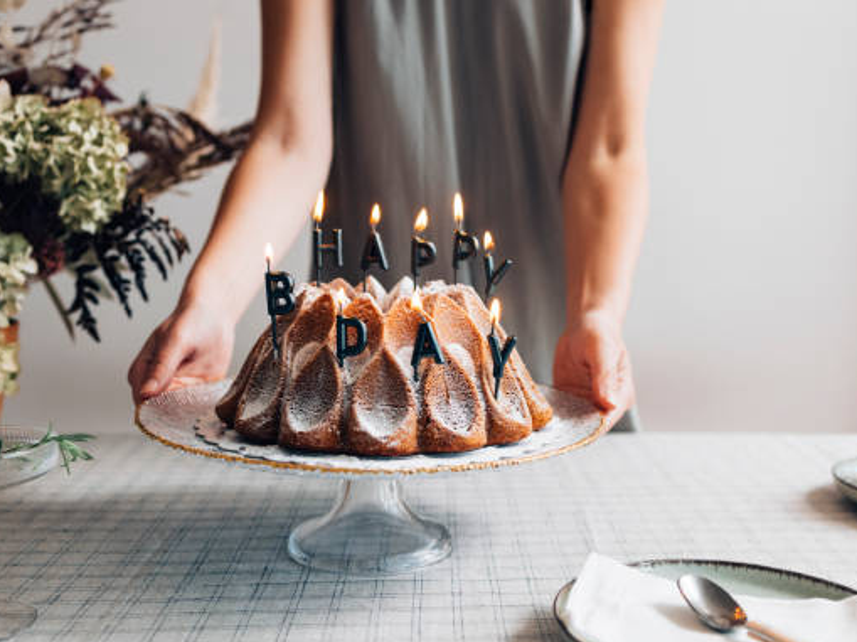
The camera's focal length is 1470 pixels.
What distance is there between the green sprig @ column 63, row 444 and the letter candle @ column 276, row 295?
About 19.6 cm.
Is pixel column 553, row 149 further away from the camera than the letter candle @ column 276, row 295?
Yes
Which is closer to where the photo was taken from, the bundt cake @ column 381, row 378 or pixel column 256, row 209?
The bundt cake @ column 381, row 378 is the nearer one.
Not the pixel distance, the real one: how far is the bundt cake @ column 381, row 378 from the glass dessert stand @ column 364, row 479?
Best guess: 8.1 cm.
